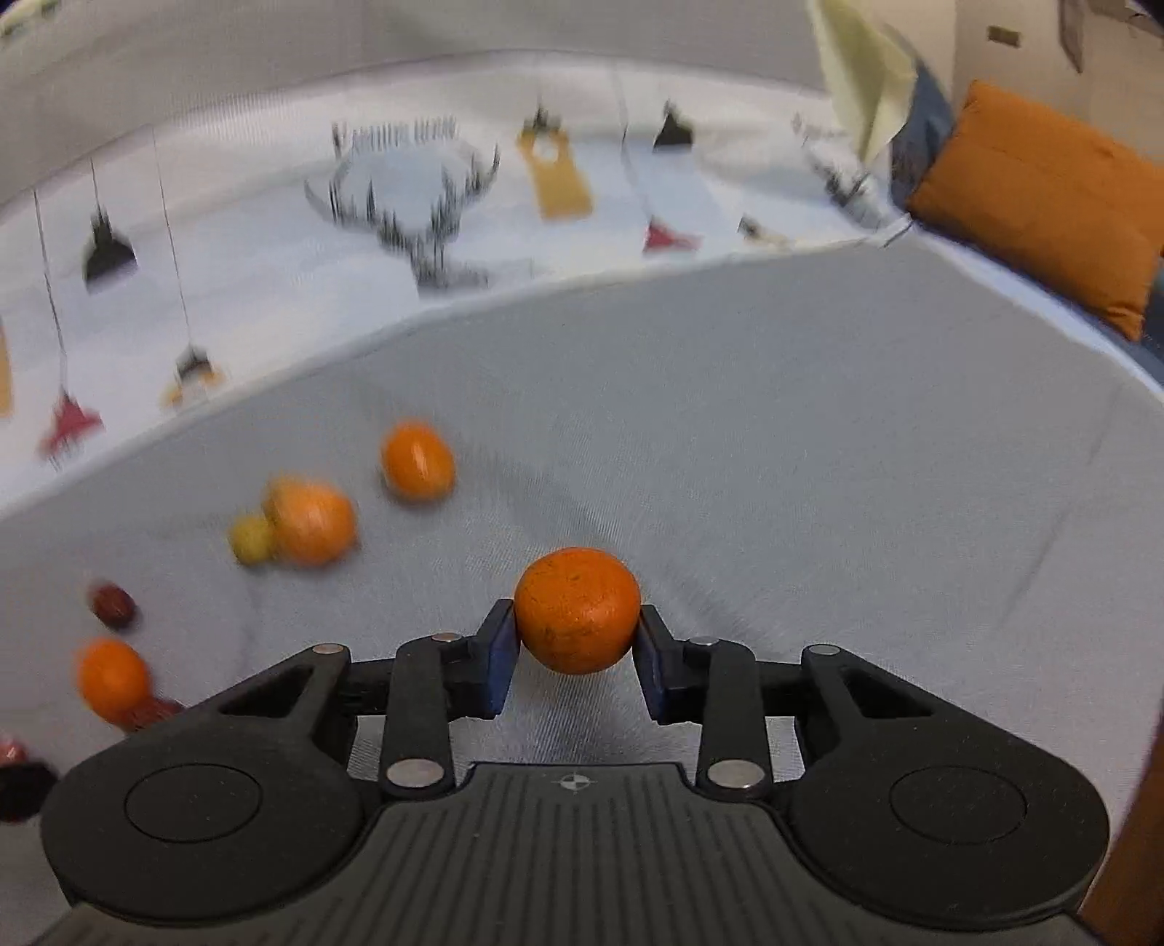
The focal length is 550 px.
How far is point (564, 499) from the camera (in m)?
0.241
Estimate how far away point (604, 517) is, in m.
0.231
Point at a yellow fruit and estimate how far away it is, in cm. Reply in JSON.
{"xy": [252, 533], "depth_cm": 22.3}
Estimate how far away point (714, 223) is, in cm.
57.9
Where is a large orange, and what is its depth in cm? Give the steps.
Pixel: (575, 602)
Endpoints: (515, 611), (638, 611)
Apparent size = 638 − 515 = 123 px
Physical size ≈ 3.0 cm
Distance = focal length × physical size / apparent size = 550 × 3.0 / 123 = 13.4 cm
